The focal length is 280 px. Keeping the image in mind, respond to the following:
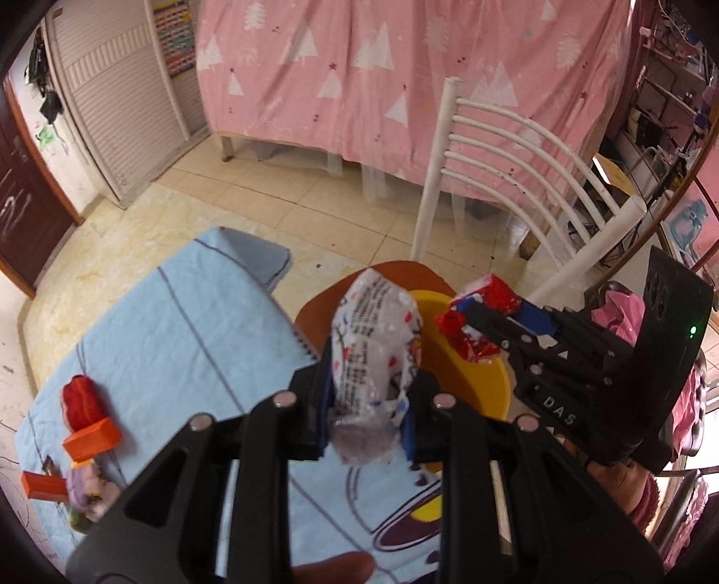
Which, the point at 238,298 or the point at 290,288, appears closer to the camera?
the point at 238,298

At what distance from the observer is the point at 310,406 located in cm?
7.8

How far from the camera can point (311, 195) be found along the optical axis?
1407 millimetres

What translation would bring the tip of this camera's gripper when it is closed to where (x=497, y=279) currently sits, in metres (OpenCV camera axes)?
(0.095, -0.038, 0.050)

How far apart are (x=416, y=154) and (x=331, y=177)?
0.590 m

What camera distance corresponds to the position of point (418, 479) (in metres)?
0.165

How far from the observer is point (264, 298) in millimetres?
241

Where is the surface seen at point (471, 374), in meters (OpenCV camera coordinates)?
(0.165, 0.140, 0.388)

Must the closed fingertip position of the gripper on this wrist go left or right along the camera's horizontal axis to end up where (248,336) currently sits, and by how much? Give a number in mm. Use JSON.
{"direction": "left", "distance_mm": 99}

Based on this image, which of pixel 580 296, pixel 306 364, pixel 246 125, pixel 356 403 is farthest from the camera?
pixel 246 125

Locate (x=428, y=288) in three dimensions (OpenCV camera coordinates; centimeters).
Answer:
(15.3, 1.1, 64.0)

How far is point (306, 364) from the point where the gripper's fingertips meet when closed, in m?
0.098

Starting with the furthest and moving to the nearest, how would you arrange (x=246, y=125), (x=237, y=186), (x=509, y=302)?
(x=237, y=186)
(x=246, y=125)
(x=509, y=302)

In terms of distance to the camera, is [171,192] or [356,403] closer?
[356,403]

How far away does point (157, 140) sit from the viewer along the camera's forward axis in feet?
4.714

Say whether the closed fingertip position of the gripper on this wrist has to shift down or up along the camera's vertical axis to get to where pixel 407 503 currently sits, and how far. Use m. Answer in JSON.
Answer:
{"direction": "down", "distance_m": 0.126}

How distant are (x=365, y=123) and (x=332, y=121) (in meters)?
0.167

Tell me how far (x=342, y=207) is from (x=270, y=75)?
79.8 centimetres

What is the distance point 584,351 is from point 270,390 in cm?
23.9

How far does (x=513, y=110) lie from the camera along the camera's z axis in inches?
32.36

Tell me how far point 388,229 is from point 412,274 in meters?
0.677

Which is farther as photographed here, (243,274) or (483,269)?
(483,269)

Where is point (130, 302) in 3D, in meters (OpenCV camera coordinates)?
(-0.264, 0.021, 0.231)

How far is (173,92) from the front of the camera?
130.4 centimetres

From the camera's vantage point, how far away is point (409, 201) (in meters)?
1.345

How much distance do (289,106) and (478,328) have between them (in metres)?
1.379

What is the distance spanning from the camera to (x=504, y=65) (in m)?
0.716
